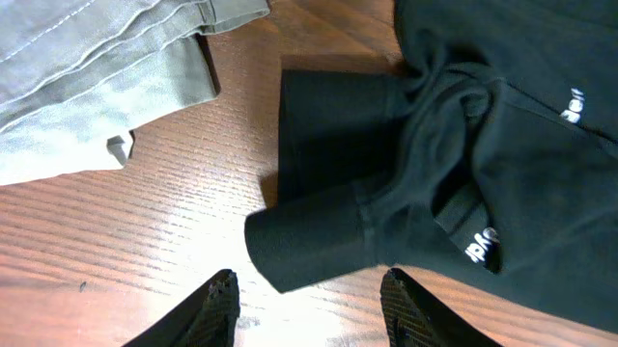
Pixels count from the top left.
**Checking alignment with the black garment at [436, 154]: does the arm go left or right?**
Right

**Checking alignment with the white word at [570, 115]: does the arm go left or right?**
Right

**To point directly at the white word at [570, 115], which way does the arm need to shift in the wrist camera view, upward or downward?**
Up

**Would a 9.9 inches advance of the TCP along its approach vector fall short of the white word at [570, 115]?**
No

